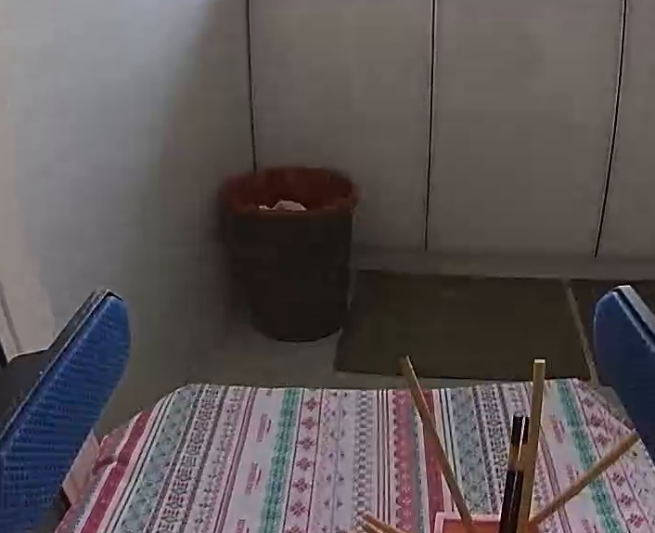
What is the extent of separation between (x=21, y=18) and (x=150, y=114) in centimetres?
31.3

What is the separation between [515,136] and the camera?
1.111 meters

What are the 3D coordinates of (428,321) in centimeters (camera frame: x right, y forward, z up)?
(20.7, 118.9, -11.9)

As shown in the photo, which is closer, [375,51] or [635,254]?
[375,51]

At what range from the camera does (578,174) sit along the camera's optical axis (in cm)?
112.1

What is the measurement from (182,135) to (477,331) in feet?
2.266

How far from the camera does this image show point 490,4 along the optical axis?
99.1 cm

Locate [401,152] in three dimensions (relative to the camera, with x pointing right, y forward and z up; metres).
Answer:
(0.155, 1.184, 0.238)

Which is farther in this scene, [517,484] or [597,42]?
[597,42]

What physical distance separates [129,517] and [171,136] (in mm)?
597

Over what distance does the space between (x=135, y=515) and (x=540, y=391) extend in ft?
1.219

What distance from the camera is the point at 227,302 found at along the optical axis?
1.195 metres

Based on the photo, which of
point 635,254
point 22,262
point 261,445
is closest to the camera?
point 22,262

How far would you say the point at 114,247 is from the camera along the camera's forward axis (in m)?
0.753

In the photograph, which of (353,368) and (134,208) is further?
(353,368)

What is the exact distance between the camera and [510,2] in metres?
0.981

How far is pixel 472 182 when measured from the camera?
3.881 feet

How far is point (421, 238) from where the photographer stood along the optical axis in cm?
127.7

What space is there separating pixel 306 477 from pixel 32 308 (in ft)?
0.952

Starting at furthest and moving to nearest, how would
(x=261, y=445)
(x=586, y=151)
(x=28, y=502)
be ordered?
(x=586, y=151) → (x=261, y=445) → (x=28, y=502)

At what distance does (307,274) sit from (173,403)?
49.6 cm

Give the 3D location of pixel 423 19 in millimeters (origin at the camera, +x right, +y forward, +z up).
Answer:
(188, 1037, 479)

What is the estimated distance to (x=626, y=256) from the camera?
119.8 cm
